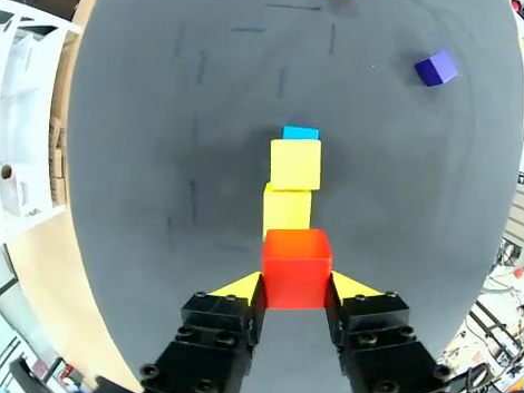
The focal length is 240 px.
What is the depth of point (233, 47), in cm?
20.2
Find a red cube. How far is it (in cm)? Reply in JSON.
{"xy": [296, 268], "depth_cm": 10.0}
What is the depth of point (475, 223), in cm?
26.1
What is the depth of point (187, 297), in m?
0.261
